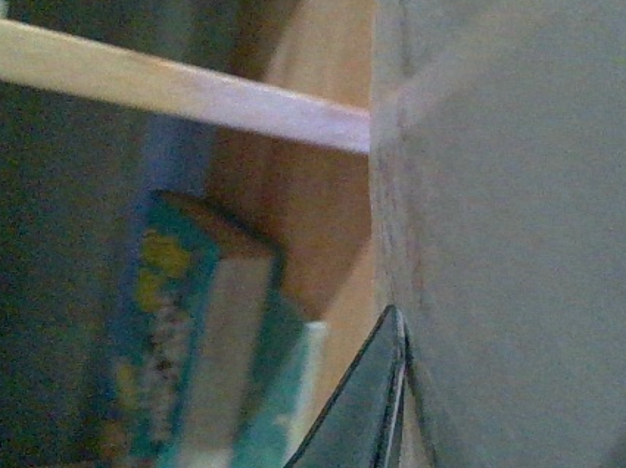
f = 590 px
Estimate the distance between the camera and the teal book located at (181, 389).
[A] 0.359 m
[B] 0.185 m
[A]
Find the depth of pixel (193, 380).
[A] 0.350 m
[B] 0.745 m
[A]
What depth does the camera see pixel (223, 356) at?
[A] 0.354 m
[B] 0.161 m
[A]
Give me the depth of pixel (270, 386).
[A] 2.215 m
[B] 0.346 m
[C] 1.192 m
[D] 0.642 m
[B]
